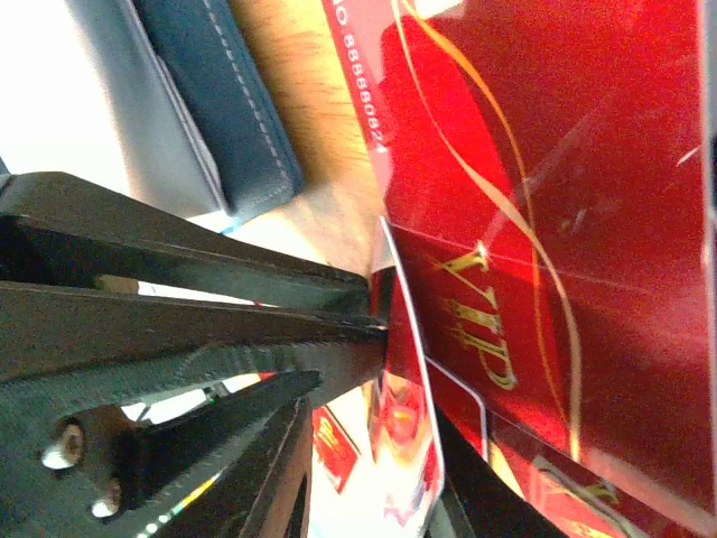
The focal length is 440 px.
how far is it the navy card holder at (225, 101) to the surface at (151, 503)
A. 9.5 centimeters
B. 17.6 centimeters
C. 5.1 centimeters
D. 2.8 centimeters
A
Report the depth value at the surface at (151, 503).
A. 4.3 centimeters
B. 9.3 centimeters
B
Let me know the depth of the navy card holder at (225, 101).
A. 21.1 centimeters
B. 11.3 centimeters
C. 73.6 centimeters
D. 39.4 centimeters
B
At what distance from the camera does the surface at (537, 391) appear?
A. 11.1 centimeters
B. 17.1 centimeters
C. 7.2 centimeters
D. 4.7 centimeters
C
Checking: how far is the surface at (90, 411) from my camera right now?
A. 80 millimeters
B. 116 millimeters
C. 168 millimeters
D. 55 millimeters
A
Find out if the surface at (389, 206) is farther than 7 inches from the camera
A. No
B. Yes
A
